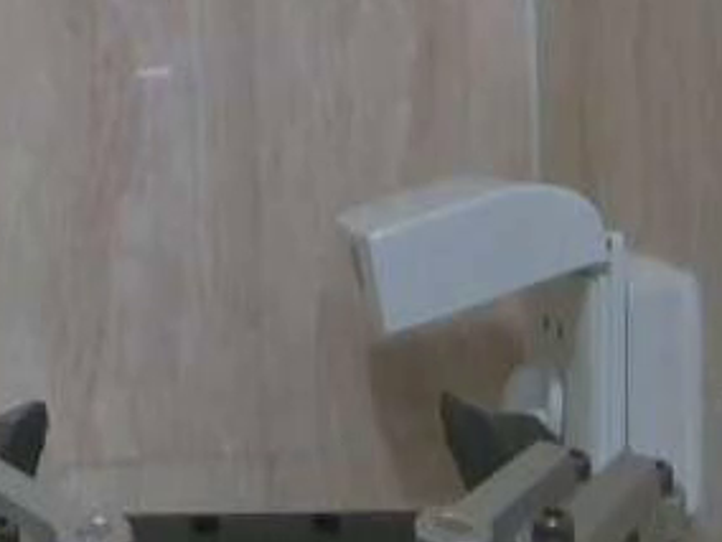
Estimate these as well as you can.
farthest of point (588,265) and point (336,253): point (336,253)
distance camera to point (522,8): 53.0 centimeters
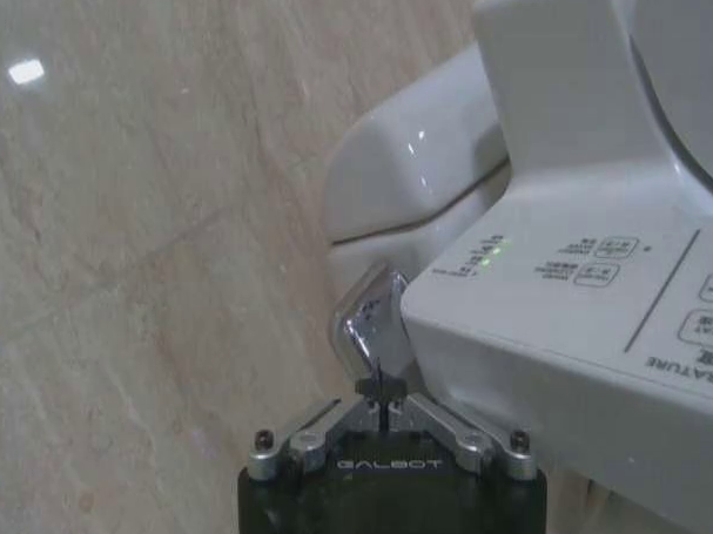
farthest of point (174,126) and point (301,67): point (301,67)
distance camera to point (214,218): 31.3 centimeters
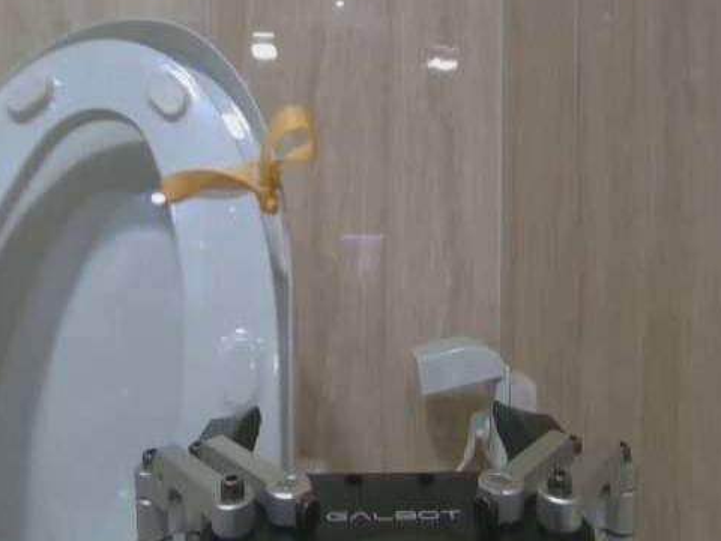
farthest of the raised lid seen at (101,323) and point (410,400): point (410,400)
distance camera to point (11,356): 43.4 centimeters
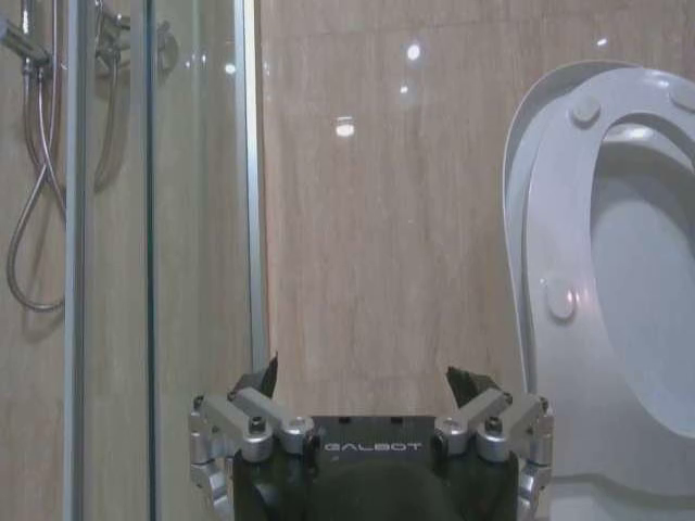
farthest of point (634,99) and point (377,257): point (377,257)
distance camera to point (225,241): 64.8 centimeters
